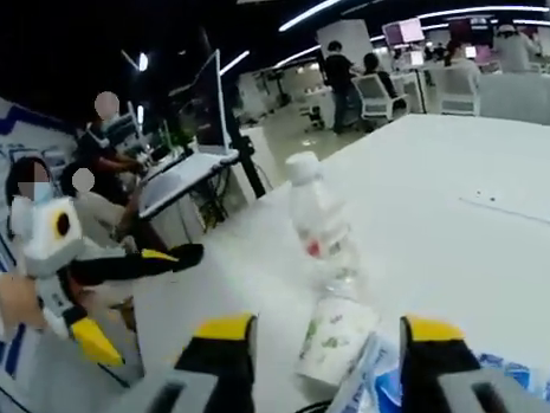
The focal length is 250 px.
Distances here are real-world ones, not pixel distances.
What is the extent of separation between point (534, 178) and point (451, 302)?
365 mm

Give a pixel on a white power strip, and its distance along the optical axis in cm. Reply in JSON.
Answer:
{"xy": [534, 212], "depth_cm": 22.9}

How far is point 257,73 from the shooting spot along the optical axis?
489.3 cm

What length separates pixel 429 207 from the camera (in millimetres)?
365

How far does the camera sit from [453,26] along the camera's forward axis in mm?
1799

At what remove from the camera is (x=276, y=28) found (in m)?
4.191

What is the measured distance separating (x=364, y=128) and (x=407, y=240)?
12.072ft

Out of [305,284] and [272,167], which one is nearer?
[305,284]

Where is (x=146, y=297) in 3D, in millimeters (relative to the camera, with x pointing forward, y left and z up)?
(457, 287, -189)

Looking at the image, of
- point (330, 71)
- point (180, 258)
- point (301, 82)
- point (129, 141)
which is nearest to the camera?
point (180, 258)

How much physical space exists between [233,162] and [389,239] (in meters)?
0.373

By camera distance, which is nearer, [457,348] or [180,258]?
[457,348]

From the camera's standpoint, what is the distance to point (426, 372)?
2.14 inches

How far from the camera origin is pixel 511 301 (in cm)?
16.2

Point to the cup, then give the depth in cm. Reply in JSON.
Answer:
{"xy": [332, 336], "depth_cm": 18.5}

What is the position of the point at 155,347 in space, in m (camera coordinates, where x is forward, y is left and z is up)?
(0.324, 0.208, -0.222)

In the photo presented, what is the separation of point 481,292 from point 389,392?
0.177 metres

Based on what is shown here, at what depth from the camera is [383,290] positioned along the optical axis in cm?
27.1

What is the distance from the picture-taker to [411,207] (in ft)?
1.271
